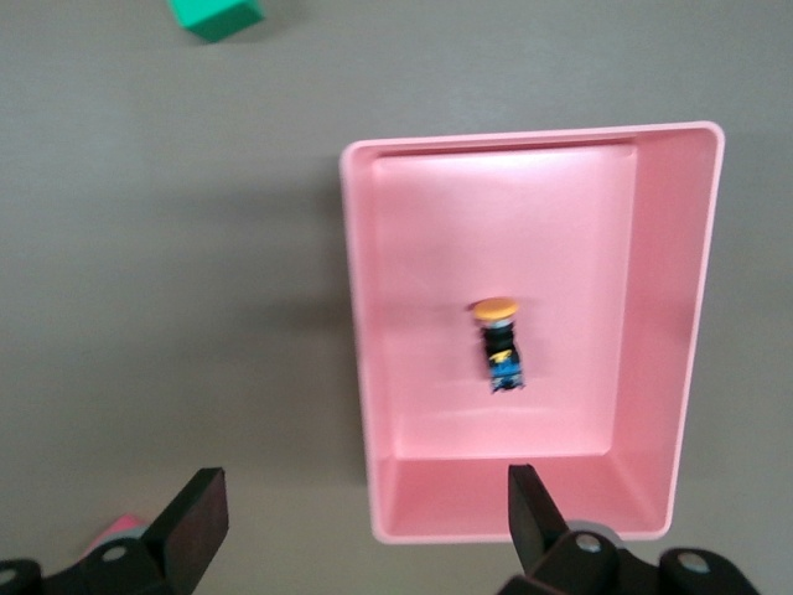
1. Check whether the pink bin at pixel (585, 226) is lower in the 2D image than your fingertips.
No.
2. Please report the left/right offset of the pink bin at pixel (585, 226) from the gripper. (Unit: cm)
Right 17.4cm.
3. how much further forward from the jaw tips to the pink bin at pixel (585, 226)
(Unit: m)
About 0.260m.
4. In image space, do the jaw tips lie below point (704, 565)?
No.
